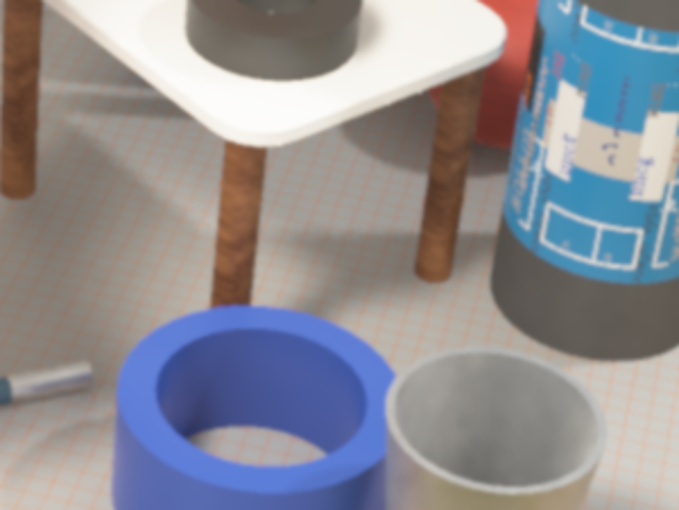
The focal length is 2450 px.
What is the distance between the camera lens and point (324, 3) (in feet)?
3.006

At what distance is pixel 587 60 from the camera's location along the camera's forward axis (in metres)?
0.916

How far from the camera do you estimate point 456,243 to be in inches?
39.89

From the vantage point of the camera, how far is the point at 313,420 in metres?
0.923

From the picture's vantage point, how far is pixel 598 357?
0.988 m

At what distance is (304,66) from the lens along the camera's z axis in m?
0.903

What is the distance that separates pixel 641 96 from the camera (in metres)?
0.914

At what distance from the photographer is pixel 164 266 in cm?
100.9

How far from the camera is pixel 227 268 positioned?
0.924 m
